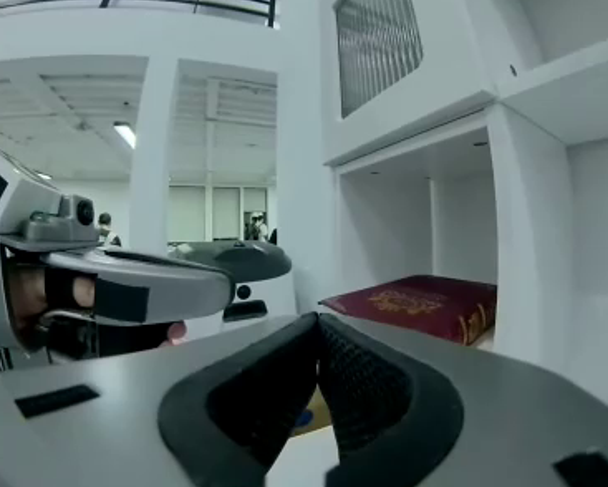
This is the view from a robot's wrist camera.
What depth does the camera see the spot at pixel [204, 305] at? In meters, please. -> about 0.115 m
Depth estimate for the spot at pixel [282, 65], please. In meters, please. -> about 1.510 m
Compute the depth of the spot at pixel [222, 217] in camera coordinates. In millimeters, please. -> about 4730 mm
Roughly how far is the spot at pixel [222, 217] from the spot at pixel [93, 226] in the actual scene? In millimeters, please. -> about 4809 mm
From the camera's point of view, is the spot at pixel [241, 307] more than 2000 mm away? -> no
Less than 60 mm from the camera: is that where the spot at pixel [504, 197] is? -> no
